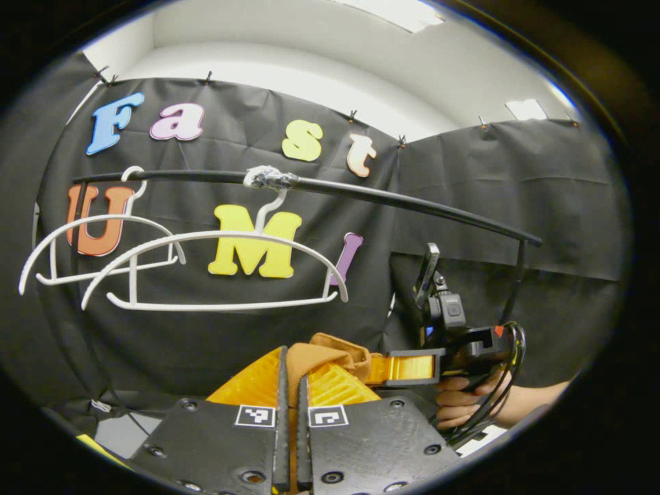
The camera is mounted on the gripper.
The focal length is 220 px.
From the camera's point of view, which is nearer: the spot at (278, 366) or the spot at (158, 379)?
The spot at (278, 366).
In the actual world, the spot at (278, 366) is how far from the spot at (434, 157)? I need it in metres.
1.069 metres.
What depth does the camera see the spot at (118, 207) at? I need it in metres.
0.462 metres.
Distance from camera: which is greater, the spot at (155, 278) or the spot at (351, 133)?
The spot at (351, 133).
